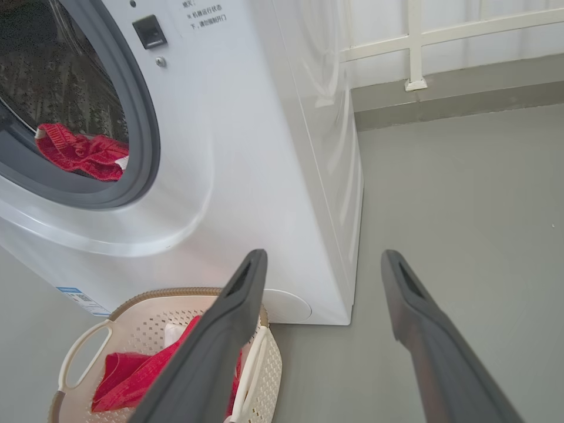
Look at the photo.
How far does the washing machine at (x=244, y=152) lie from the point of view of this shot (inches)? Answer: I'd estimate 11.0 inches.
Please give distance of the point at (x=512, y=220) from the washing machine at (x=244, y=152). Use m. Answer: Close to 0.549 metres.
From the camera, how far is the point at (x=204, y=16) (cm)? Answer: Close to 20.9 centimetres.
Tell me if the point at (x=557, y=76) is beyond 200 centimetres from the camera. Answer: No.
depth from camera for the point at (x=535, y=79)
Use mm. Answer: Depth: 782 millimetres.
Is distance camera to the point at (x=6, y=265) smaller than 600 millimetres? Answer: No.
